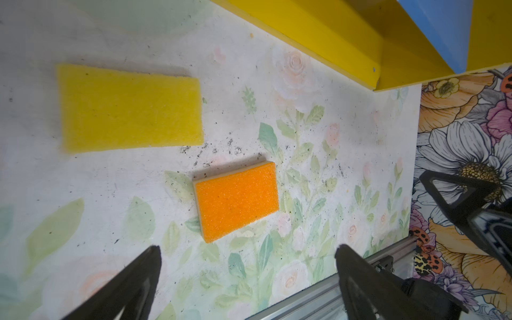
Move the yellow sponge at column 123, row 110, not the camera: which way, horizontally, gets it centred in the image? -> Right
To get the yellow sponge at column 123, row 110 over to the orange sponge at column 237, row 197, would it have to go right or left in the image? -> Right
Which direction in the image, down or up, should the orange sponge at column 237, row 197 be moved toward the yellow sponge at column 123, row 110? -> Up
